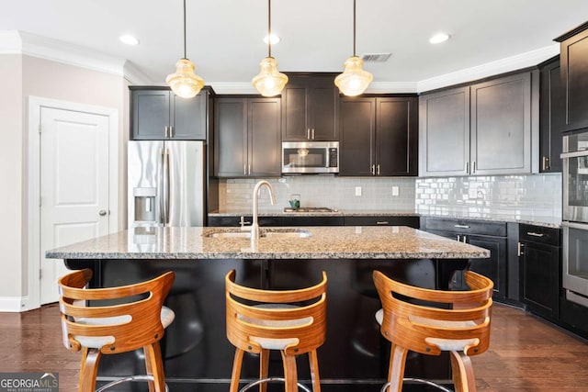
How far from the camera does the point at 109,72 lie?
348 cm

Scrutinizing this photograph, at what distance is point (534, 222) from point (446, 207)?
4.08ft

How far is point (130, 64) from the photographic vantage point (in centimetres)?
356

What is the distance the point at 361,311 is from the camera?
1687 mm

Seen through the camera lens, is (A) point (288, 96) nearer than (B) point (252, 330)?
No

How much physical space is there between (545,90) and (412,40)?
4.59ft

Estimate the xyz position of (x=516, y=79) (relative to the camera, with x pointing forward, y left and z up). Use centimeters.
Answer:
(319, -233, 122)

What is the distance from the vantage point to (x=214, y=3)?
94.7 inches

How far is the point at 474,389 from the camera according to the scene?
3.94 ft

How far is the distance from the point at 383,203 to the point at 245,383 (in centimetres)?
307

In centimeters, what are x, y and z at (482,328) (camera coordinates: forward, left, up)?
(121, -75, -53)

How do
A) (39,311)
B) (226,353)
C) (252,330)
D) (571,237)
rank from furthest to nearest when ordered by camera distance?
(39,311), (571,237), (226,353), (252,330)

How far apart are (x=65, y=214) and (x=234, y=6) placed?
8.81 ft

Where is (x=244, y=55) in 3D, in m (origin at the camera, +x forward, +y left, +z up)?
(3.30, 0.53, 1.52)

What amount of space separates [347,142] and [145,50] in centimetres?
247

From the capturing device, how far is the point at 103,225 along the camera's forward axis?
345 cm

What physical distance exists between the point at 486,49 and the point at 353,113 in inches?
59.0

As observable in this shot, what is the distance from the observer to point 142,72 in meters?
3.82

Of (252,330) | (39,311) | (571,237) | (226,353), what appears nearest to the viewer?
(252,330)

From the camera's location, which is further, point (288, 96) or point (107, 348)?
point (288, 96)

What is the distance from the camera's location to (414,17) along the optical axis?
262 centimetres

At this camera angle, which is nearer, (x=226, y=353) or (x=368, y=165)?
(x=226, y=353)

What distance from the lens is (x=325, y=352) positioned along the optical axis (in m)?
1.67
